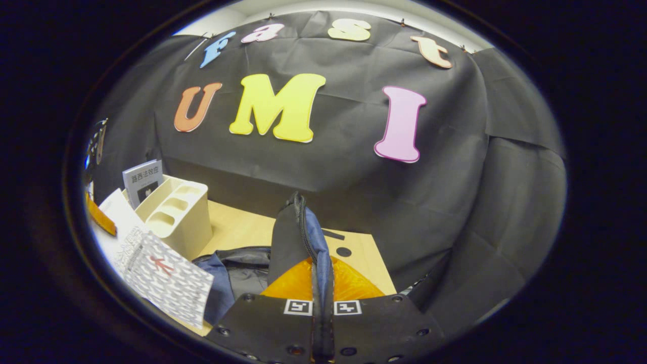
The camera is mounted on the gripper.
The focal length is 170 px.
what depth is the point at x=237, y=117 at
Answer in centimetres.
54.3 cm
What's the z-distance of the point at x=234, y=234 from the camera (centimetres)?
52.8 cm
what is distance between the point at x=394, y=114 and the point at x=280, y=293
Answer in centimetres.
56.8 cm
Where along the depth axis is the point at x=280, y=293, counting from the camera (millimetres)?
79 mm
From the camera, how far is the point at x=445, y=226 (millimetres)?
548 mm
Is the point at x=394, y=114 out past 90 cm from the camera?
no
